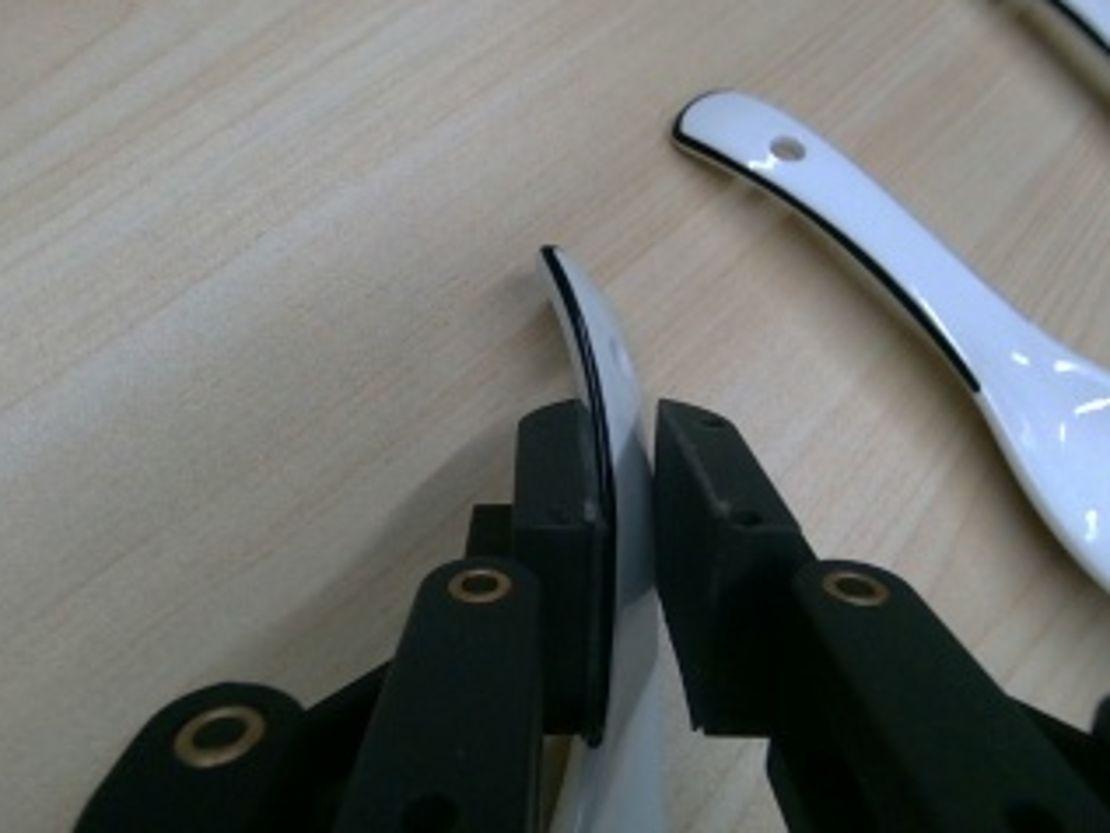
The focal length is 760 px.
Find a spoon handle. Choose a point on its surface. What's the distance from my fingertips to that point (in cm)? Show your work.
Where the fingertips would meet: at (618, 463), depth: about 11.4 cm
Spoon handle: at (737, 131), depth: about 13.2 cm
Ahead = object depth - fingertip depth = 13.2 - 11.4 = 1.8 cm
Right of the fingertips: about 2.2 cm
Down from the fingertips: about -5.7 cm
Straight-line distance = sqrt(ahead^2 + right^2 + down^2) = sqrt(1.8^2 + 2.2^2 + (-5.7)^2) = 6.4 cm
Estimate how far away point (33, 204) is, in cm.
10.9
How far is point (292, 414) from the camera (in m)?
0.108
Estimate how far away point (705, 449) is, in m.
0.083
